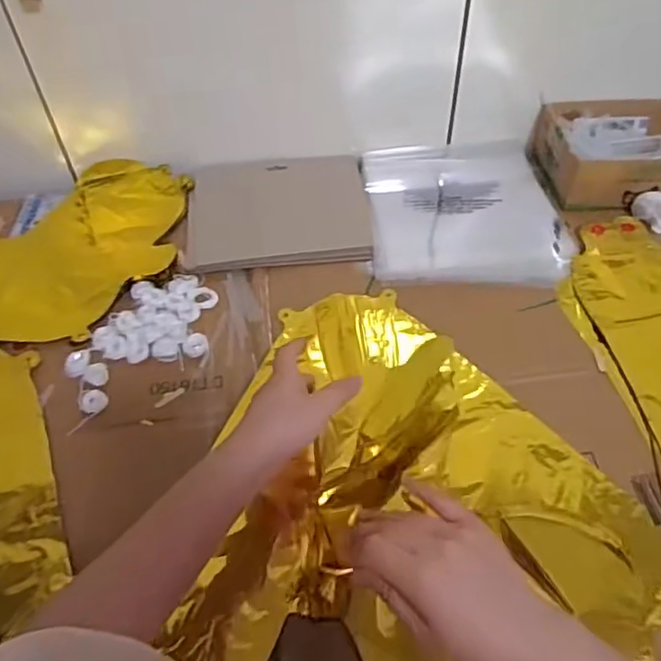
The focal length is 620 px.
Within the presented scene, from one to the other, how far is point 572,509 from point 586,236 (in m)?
0.307

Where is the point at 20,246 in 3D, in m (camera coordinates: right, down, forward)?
(-0.333, -0.095, 0.681)

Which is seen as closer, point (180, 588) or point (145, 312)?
point (180, 588)

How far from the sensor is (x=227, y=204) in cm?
70.0

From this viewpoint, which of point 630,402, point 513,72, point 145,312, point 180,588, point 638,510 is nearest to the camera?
point 180,588

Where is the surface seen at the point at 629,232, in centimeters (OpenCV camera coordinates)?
(33.4, -11.2, 66.2)

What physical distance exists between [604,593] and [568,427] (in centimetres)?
25.1

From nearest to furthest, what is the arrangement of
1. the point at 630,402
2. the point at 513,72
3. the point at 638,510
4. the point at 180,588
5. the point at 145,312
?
1. the point at 180,588
2. the point at 638,510
3. the point at 630,402
4. the point at 145,312
5. the point at 513,72

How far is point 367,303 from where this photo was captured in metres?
0.609

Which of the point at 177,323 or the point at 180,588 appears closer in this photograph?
the point at 180,588

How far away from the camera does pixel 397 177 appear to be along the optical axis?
2.523 feet

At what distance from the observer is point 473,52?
0.665 metres

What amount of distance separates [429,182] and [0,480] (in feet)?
1.842

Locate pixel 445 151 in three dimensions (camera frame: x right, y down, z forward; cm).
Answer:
(14.7, -23.1, 76.1)

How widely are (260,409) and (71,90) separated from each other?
431mm

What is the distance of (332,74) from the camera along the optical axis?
2.185ft

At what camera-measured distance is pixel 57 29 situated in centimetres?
59.3

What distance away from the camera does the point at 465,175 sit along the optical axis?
2.522 ft

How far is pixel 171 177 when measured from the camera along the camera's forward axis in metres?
0.728

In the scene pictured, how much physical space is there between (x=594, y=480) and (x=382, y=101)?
46.4 cm

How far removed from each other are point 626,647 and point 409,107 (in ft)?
1.863

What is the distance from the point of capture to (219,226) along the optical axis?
68.2 cm

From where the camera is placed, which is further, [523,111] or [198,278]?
[523,111]
